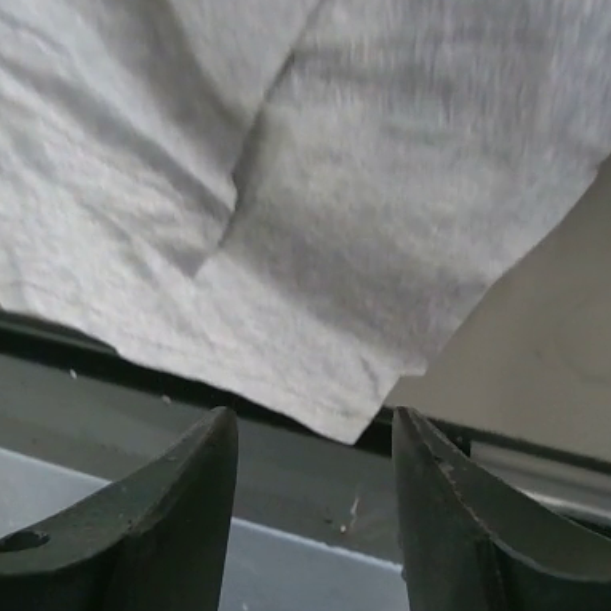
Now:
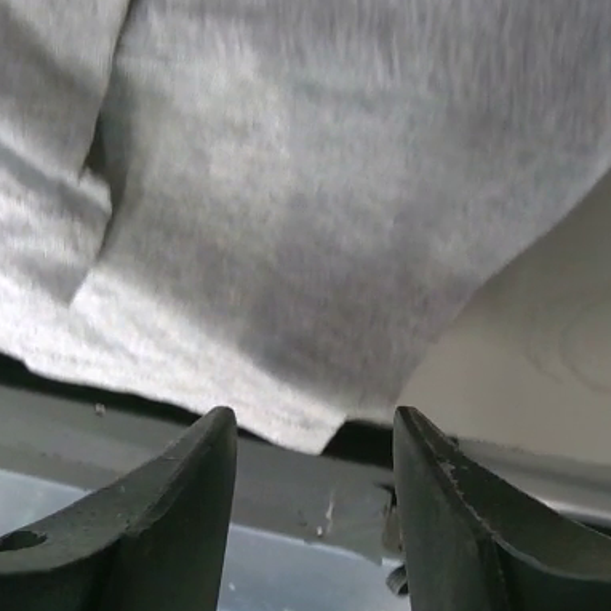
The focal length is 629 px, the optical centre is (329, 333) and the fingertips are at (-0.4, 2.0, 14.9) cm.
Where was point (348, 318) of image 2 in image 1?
[400, 299]
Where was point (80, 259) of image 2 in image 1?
[206, 245]
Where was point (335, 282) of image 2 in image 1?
[391, 272]
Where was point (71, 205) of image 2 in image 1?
[206, 205]
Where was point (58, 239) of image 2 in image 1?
[193, 229]
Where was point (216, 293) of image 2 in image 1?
[303, 276]
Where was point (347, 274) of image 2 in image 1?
[401, 266]
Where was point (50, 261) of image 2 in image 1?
[184, 245]
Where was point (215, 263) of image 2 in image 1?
[303, 254]
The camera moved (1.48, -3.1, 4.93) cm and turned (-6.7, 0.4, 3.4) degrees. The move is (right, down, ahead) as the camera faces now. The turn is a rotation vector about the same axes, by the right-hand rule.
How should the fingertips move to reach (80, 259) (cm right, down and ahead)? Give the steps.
Same point in image 1: (206, 245)
Lens distortion: small
Without the rotation = (206, 245) rotated by (6.7, -0.4, -3.4) degrees = (191, 176)
Parallax in x = 191 - 80 = 111 px
Pixels from centre = 191 - 329 = -138 px
Depth = (focal length × move right - pixels from centre × move ahead) / parallax = (629 × 1.48 - (-138) × 4.93) / 111 = (930.92 - (-680.34)) / 111 = 1611.26 / 111 = 14.5 cm
Right of the camera = (x - centre x) × depth / focal length = (80 - 329) × 14.5 / 629 = -5.7 cm
Down from the camera = (y - centre y) × depth / focal length = (259 - 333) × 14.5 / 629 = -1.7 cm
From the fingertips = (right, down, depth) - fingertips = (-5.7, -1.7, 14.5) - (-0.4, 2.0, 14.9) = (-5.3, -3.7, -0.4) cm
If I closed now, would that point be between the fingertips? no
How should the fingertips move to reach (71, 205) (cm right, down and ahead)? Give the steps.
Same point in image 1: (206, 205)
Lens distortion: small
Without the rotation = (206, 205) rotated by (6.7, -0.4, -3.4) degrees = (188, 134)
Parallax in x = 188 - 71 = 117 px
Pixels from centre = 188 - 329 = -141 px
Depth = (focal length × move right - pixels from centre × move ahead) / parallax = (629 × 1.48 - (-141) × 4.93) / 117 = (930.92 - (-695.13)) / 117 = 1626.05 / 117 = 13.9 cm
Right of the camera = (x - centre x) × depth / focal length = (71 - 329) × 13.9 / 629 = -5.7 cm
Down from the camera = (y - centre y) × depth / focal length = (205 - 333) × 13.9 / 629 = -2.8 cm
From the fingertips = (right, down, depth) - fingertips = (-5.7, -2.8, 13.9) - (-0.4, 2.0, 14.9) = (-5.3, -4.8, -1.0) cm
If I closed now, would that point be between the fingertips? no
